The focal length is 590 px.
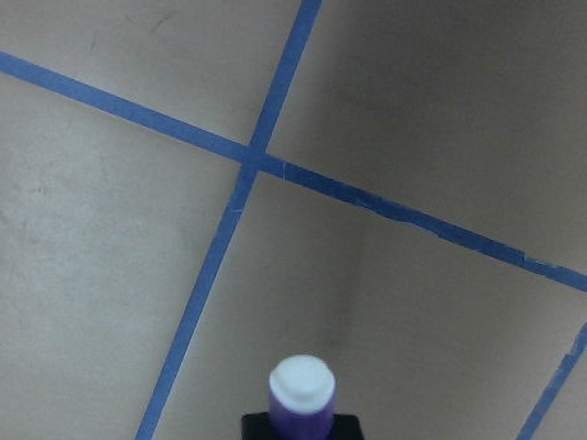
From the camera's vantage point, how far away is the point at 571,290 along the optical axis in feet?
1.25

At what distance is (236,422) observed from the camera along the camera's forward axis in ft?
1.25

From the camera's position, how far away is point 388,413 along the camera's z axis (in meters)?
0.39

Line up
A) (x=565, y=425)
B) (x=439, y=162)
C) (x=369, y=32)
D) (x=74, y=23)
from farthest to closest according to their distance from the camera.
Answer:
(x=565, y=425), (x=439, y=162), (x=369, y=32), (x=74, y=23)

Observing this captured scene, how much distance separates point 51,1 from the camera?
30.0 centimetres

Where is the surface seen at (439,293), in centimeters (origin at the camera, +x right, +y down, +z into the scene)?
(9.0, 4.6, 37.2)

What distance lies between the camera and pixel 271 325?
0.36m

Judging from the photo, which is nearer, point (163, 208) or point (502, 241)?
point (163, 208)

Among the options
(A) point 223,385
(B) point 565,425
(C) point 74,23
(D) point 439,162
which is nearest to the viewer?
(C) point 74,23

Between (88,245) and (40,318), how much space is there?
0.06 metres

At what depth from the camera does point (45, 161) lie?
32.1cm

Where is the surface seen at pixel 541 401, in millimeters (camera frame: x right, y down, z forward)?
(165, 121, 402)

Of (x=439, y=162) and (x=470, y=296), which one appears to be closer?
(x=439, y=162)

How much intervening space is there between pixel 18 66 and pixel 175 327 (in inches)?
6.75

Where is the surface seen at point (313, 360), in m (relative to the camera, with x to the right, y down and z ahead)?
(0.005, 0.036, 0.150)

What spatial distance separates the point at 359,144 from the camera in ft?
1.12

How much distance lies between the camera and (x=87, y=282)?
13.48 inches

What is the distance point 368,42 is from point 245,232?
12.5cm

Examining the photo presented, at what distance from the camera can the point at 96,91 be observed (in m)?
0.31

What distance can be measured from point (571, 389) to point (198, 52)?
322 mm

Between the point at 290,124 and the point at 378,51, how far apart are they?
6.1 centimetres

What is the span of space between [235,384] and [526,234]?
0.20 m

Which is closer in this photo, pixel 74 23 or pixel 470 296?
pixel 74 23
